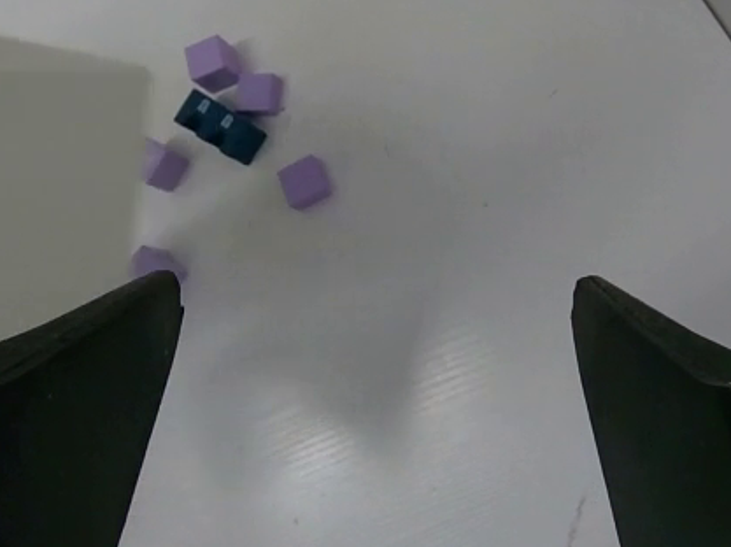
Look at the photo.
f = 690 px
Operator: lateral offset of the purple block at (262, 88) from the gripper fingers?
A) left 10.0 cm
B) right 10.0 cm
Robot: A)
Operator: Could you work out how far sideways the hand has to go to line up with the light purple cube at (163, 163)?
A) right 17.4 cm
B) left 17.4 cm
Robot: B)
